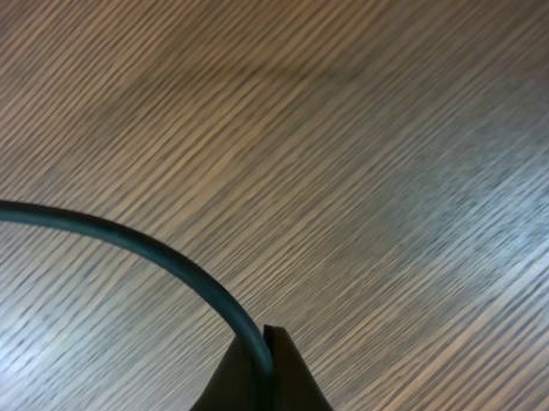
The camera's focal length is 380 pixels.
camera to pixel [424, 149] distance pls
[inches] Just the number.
6.2
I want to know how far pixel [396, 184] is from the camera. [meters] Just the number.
0.157
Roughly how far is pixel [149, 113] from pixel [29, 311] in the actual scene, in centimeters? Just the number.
9.4
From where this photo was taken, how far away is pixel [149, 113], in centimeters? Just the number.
14.7
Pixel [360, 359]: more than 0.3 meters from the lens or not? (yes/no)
no
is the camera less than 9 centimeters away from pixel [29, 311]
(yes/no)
no
